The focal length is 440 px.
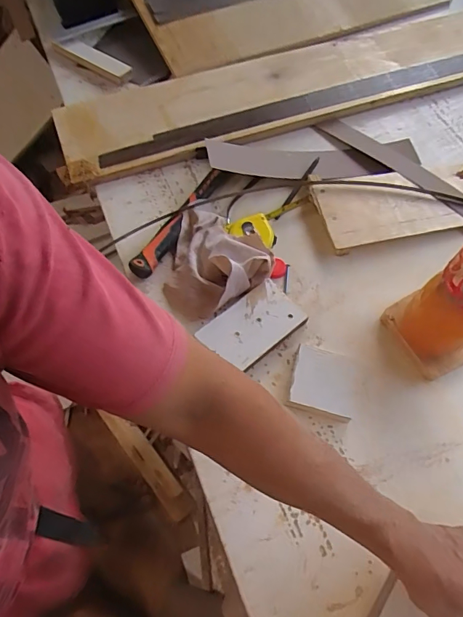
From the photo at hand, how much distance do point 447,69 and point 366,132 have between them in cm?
21.3

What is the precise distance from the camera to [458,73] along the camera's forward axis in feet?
2.610

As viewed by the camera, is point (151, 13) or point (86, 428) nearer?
point (151, 13)

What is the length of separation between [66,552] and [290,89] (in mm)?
770

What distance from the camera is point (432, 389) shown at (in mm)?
554

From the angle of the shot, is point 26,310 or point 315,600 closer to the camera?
point 26,310

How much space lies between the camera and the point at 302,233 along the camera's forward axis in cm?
66.2

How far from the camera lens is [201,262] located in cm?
60.6

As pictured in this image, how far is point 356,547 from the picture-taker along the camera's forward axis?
47.1cm

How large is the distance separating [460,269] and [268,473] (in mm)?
272

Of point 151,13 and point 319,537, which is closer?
point 319,537

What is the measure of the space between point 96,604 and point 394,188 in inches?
45.19

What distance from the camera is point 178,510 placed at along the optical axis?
1.174 metres

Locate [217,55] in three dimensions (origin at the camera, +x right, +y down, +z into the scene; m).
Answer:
(-0.027, -0.470, 0.810)

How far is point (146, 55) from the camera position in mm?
808

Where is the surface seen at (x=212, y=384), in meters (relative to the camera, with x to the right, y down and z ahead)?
(-0.013, 0.053, 0.305)

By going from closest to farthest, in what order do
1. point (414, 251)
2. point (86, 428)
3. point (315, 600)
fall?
point (315, 600) → point (414, 251) → point (86, 428)

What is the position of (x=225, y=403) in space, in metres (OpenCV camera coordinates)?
(-0.004, 0.067, 0.308)

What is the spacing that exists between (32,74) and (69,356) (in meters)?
1.477

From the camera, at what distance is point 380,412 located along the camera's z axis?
1.770 ft

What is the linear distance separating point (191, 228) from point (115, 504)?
34.77 inches

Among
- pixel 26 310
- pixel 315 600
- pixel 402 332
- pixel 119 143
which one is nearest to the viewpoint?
pixel 26 310

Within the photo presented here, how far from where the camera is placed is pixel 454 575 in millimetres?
353
